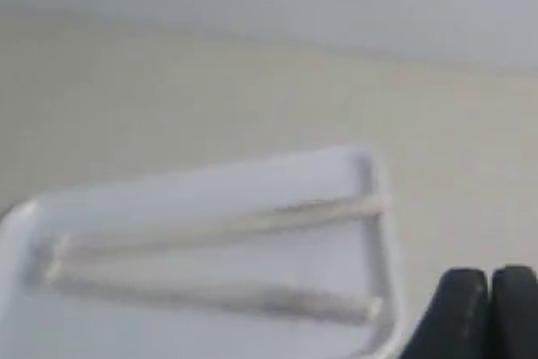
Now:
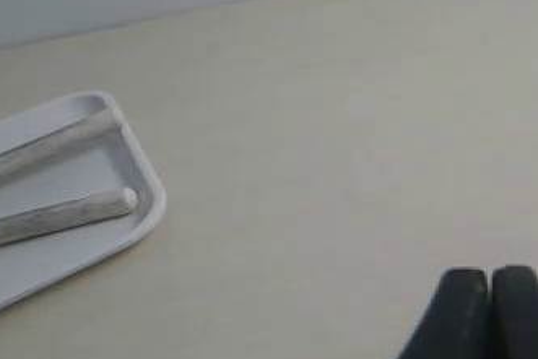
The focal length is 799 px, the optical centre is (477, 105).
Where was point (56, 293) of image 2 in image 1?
out of view
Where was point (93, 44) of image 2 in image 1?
[369, 89]
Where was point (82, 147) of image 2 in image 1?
[344, 222]
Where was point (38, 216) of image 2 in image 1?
[299, 299]
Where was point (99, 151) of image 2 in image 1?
[358, 234]
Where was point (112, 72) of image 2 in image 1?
[381, 132]
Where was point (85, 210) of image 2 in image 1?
[338, 309]
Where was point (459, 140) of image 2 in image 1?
out of view
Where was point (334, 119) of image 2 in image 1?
out of view
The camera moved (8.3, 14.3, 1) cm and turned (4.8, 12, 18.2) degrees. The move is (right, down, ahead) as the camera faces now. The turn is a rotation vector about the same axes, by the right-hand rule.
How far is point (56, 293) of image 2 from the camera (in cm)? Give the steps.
Same point in image 1: out of view, so can't triangulate
Depth by eye ≈ 40.8 cm
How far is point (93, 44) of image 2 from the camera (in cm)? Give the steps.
Same point in image 1: (369, 89)
Lens distortion: small
Corrected for the turn = (369, 89) rotated by (-4.8, -12, -18.2) degrees = (204, 220)
Shift in y = 220 − 44 = 176 px
Pixels from centre = 220 − 105 = 115 px
Depth = (focal length × move down − pixels from centre × move ahead) ÷ shift = (799 × 14.3 − 115 × 1) ÷ 176 = (11425.7 − 115) ÷ 176 = 11310.7 ÷ 176 = 64.3 cm
